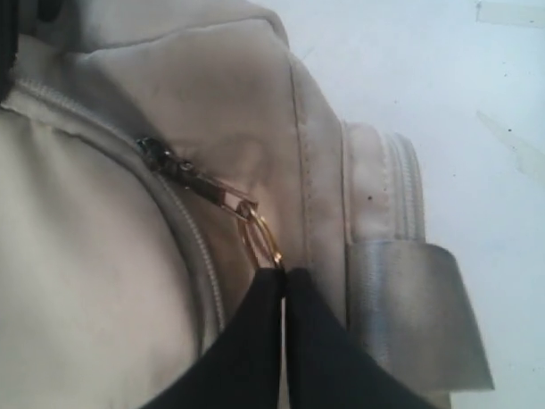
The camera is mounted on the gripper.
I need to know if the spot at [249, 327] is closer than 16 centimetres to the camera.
Yes
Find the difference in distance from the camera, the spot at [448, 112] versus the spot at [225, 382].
22.0 centimetres.
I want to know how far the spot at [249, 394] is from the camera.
6.6 centimetres or so.
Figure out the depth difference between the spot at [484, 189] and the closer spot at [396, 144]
It's 12.7 centimetres farther away.
